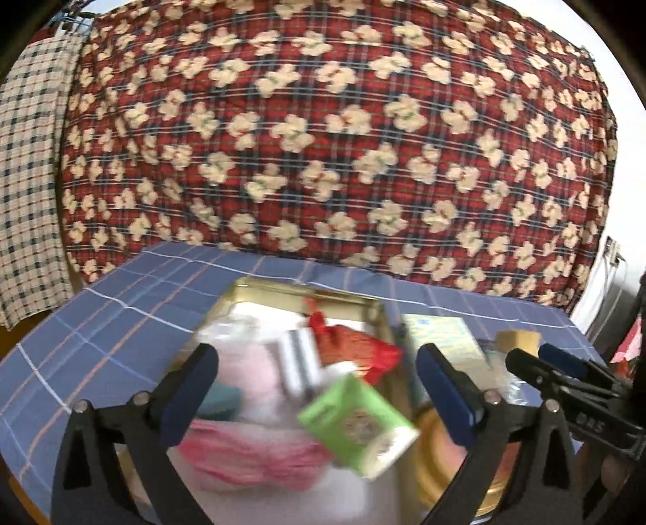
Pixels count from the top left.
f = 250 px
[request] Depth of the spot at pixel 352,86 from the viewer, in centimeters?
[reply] 33.6 cm.
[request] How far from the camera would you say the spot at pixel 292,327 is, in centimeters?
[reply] 30.7 cm.
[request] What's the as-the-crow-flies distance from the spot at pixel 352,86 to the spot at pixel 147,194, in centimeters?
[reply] 53.2 cm.
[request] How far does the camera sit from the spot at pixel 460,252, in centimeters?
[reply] 47.5 cm.
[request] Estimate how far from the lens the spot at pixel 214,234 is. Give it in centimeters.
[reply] 52.1 cm.
